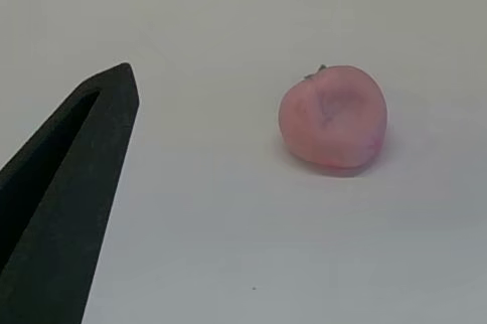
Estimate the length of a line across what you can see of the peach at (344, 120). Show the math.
Actual size ~ 6.1 cm
Opposite edges: (278, 120), (387, 120)
Apparent size = 387 - 278 = 109 px
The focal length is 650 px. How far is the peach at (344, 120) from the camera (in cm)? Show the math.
Distance from the camera = focal length * actual size / apparent size = 650 * 6.1 / 109 = 36.4 cm
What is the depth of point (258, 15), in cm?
52.4
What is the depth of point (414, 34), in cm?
49.1
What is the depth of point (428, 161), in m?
0.38
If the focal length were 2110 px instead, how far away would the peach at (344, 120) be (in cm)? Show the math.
Distance from the camera = focal length * actual size / apparent size = 2110 * 6.1 / 109 = 118.1 cm
